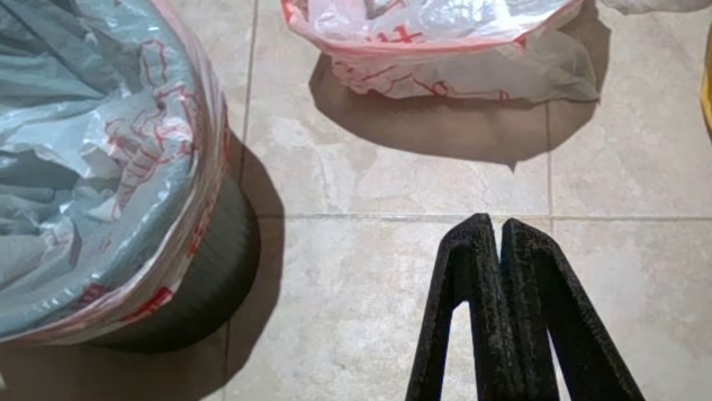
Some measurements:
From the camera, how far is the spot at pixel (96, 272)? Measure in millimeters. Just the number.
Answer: 437
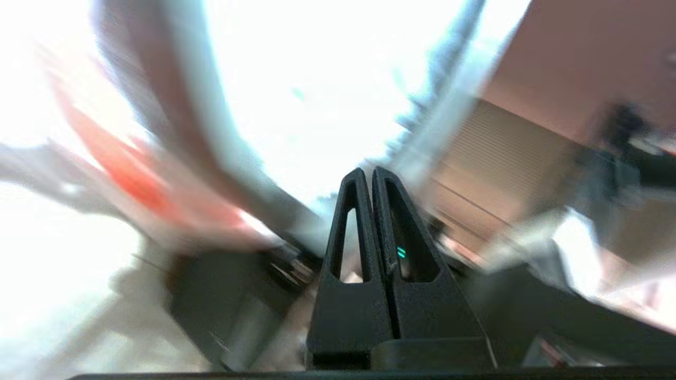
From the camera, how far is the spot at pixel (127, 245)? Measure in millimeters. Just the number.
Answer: 457
